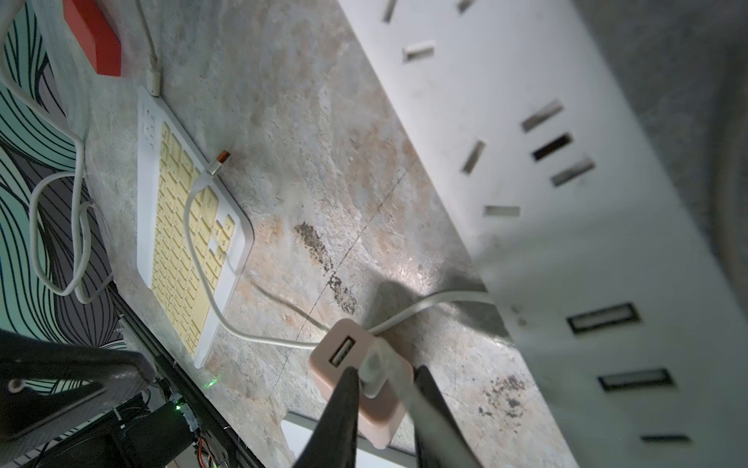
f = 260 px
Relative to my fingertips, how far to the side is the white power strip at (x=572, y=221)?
1.6 inches right
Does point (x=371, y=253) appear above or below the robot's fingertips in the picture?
above
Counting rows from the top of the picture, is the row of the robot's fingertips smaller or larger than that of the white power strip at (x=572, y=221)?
larger
